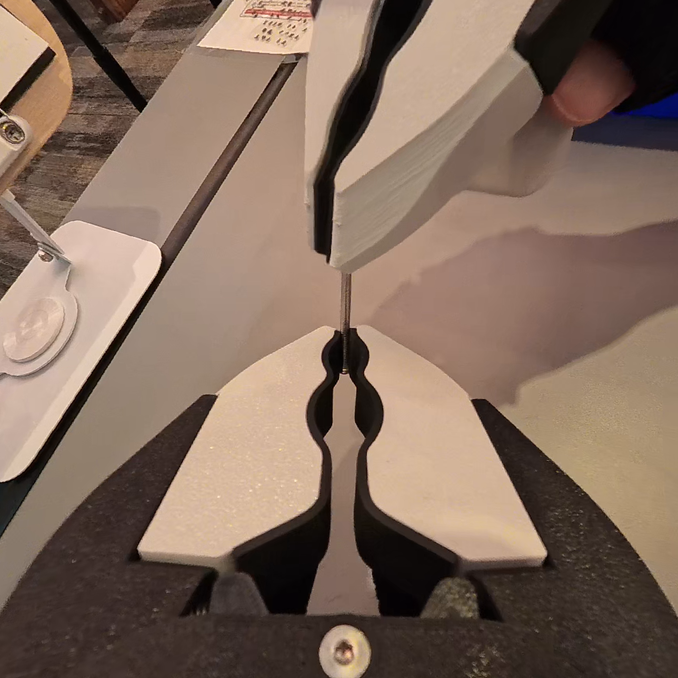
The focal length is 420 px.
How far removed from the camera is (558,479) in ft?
0.24

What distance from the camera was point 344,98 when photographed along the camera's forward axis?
0.328 ft

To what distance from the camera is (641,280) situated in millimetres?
237

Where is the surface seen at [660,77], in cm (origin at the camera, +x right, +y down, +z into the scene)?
(6.9, -5.5, 9.1)

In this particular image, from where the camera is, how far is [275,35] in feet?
1.56

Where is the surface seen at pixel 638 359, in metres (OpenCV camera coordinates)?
(0.159, 0.011, 0.219)

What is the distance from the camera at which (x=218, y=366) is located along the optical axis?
308 mm

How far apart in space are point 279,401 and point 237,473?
21 millimetres

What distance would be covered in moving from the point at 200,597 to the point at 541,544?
5.2 centimetres

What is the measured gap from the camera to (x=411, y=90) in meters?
0.08

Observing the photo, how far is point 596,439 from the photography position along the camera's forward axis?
21.0cm

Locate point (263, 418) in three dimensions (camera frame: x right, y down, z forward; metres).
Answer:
(-0.016, 0.017, 0.089)

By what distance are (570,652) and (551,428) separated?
18.8cm

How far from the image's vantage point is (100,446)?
0.31 m

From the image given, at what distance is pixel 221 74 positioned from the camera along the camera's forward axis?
48.1cm
